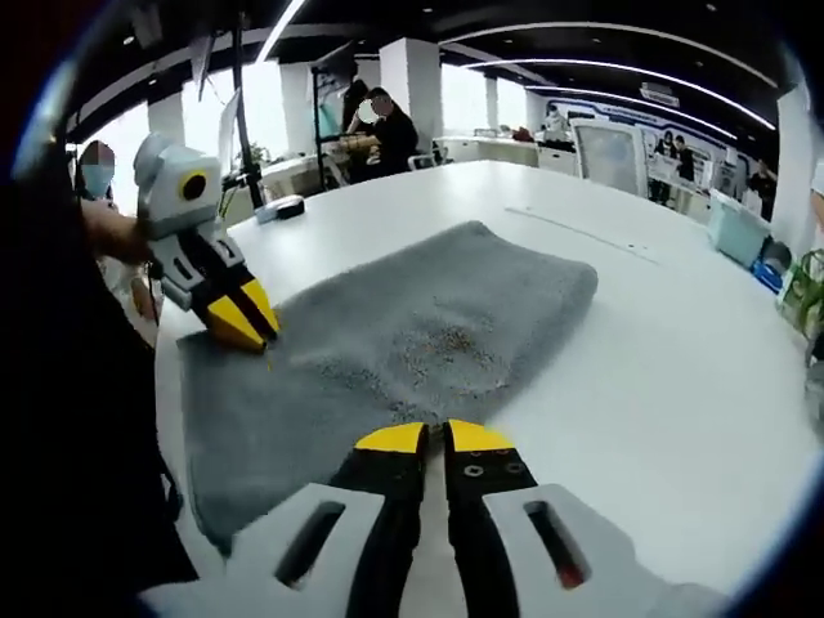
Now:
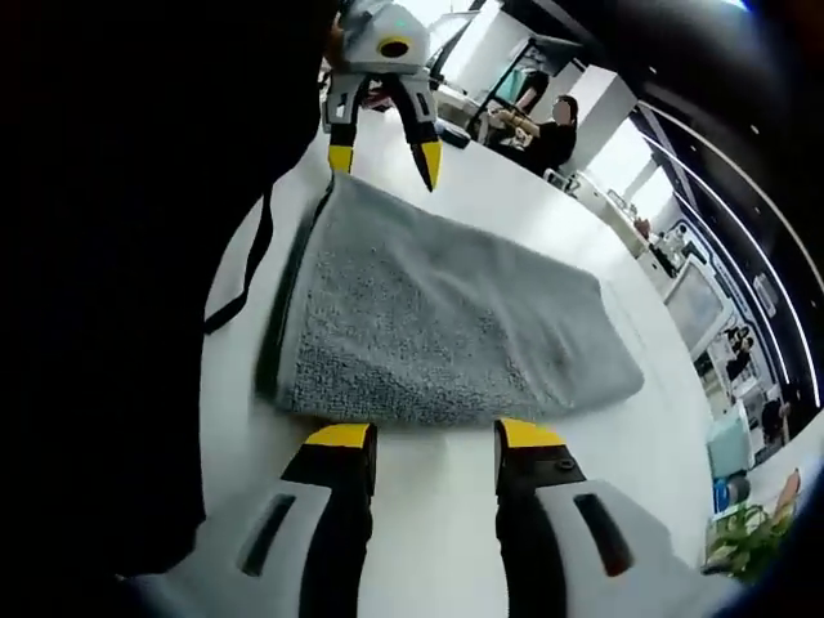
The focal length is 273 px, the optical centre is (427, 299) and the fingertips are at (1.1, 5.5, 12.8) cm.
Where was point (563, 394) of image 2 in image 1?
[485, 378]
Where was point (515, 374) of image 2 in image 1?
[397, 407]
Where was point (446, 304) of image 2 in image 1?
[303, 387]
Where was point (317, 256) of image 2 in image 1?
[187, 431]
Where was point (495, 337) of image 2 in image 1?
[361, 384]
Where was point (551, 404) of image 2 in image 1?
[466, 404]
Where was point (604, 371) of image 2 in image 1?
[539, 301]
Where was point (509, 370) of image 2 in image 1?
[388, 407]
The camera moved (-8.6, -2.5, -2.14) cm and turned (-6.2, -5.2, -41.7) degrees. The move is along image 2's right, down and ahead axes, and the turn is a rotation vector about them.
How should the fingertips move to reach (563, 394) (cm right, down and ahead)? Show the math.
Same point in image 1: (485, 378)
Lens distortion: too large to triangulate
Depth by eye ≈ 18.4 cm
Right of the camera ≈ 10.5 cm
Down from the camera ≈ 7.4 cm
Offset = (right, down, depth) − fingertips = (10.5, 7.4, 18.4) − (1.1, 5.5, 12.8) = (9.4, 1.9, 5.6) cm
Between the fingers? no
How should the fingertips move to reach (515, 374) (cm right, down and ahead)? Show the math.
Same point in image 1: (397, 407)
Lens distortion: small
With the camera's turn undone = (397, 407) rotated by (6.2, 5.2, 41.7) degrees = (369, 339)
Parallax in x = 369 − 515 = -146 px
Pixels from centre = 369 − 427 = -58 px
Depth = (focal length × move right − pixels from centre × move ahead) ÷ parallax = (273 × (-8.6) − (-58) × (-2.14)) ÷ (-146) = (-2347.8 − 124.12) ÷ (-146) = -2471.92 ÷ (-146) = 16.9 cm
Right of the camera ≈ 5.8 cm
Down from the camera ≈ 4.9 cm
Offset = (right, down, depth) − fingertips = (5.8, 4.9, 16.9) − (1.1, 5.5, 12.8) = (4.7, -0.6, 4.1) cm
Between the fingers? no
